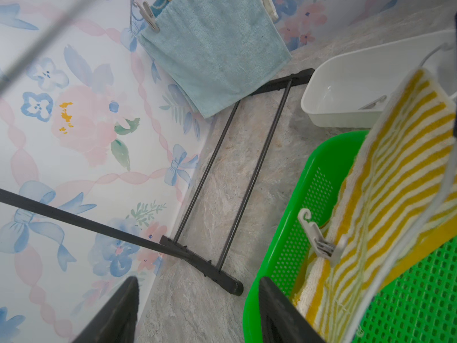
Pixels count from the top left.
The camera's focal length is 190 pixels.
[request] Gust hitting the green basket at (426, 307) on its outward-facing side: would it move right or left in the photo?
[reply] left
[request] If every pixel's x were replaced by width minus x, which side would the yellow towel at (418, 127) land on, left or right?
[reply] left
